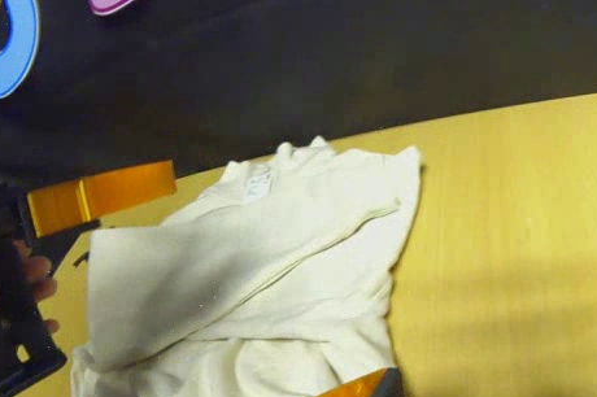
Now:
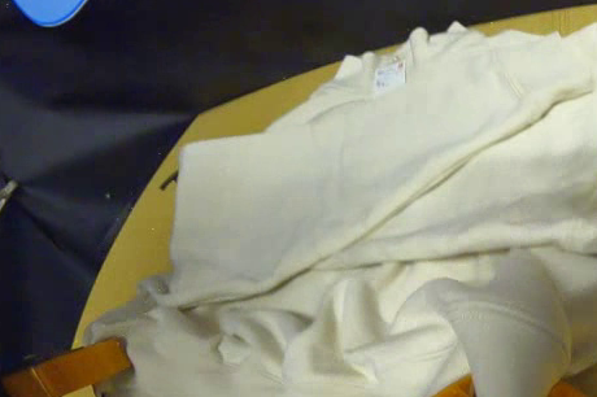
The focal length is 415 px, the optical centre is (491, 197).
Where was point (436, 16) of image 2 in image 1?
[299, 132]
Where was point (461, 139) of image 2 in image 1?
[292, 248]
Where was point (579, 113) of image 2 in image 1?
[381, 230]
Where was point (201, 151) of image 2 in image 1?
[108, 238]
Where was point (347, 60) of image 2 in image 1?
[230, 165]
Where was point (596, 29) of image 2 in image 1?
[412, 151]
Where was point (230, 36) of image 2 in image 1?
[138, 136]
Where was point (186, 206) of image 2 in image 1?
[99, 284]
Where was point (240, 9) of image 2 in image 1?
[146, 114]
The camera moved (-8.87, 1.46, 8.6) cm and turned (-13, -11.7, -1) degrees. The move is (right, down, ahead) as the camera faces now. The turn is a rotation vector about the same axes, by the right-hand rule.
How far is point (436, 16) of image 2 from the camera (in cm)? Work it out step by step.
Match in image 1: (299, 132)
Lens distortion: too large to triangulate
Depth ≈ 44.1 cm
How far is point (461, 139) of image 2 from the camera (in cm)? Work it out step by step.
Match in image 1: (292, 248)
Lens distortion: too large to triangulate
Depth ≈ 30.6 cm
